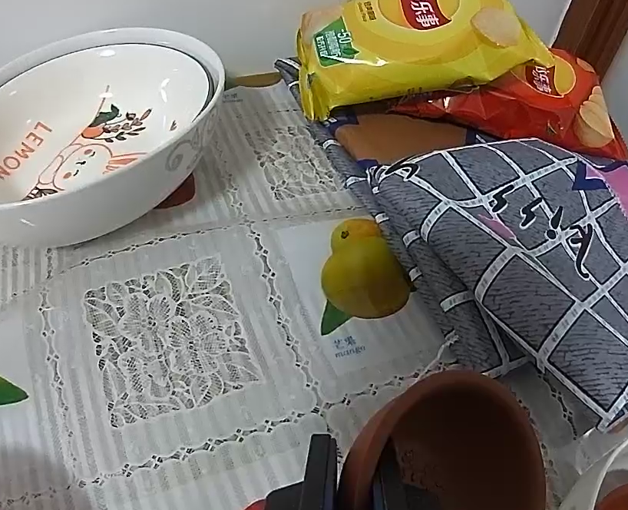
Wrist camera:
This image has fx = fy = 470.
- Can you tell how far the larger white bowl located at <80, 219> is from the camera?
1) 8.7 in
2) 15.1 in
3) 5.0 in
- 1
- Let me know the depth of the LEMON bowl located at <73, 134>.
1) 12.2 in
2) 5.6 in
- 1
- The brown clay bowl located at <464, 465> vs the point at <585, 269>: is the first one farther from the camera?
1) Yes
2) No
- 2
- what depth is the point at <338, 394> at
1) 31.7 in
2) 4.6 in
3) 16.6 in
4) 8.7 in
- 4
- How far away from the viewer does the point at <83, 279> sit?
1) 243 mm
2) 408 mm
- 1
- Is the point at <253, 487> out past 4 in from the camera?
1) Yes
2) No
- 1
